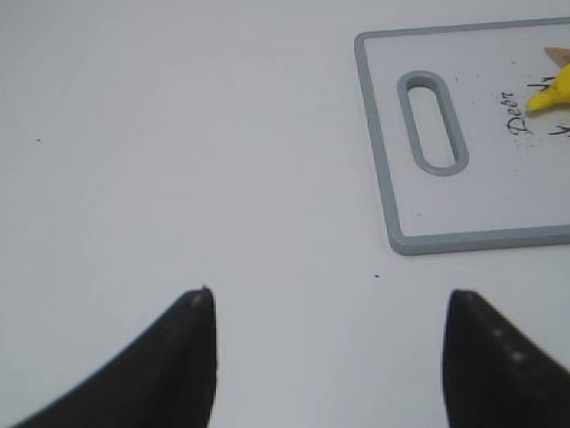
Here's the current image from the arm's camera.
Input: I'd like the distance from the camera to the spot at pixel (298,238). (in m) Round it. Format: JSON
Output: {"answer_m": 0.40}
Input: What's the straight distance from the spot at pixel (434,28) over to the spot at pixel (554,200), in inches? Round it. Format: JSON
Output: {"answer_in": 8}
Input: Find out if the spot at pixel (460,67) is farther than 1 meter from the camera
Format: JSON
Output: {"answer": false}
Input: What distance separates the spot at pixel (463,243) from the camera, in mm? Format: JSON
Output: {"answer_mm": 382}
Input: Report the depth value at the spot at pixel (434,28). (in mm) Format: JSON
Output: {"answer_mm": 509}
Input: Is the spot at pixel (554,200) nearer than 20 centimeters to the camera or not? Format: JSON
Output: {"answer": false}
